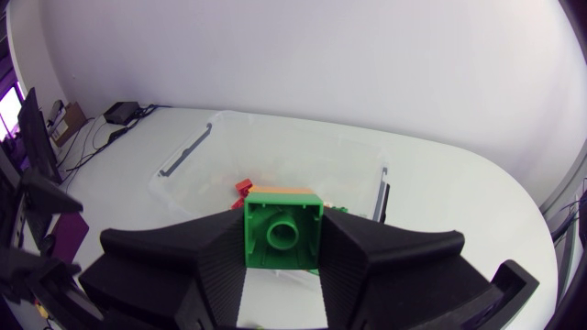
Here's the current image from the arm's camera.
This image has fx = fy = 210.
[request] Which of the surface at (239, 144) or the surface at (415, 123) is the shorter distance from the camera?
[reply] the surface at (239, 144)
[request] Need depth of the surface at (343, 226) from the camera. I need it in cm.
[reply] around 6.2 centimetres
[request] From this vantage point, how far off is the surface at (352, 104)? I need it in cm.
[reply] around 53.4 centimetres
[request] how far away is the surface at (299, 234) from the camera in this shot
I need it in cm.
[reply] around 9.3 centimetres
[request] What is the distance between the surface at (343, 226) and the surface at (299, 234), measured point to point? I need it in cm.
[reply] around 3.6 centimetres
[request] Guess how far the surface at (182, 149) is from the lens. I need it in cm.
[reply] around 29.0 centimetres
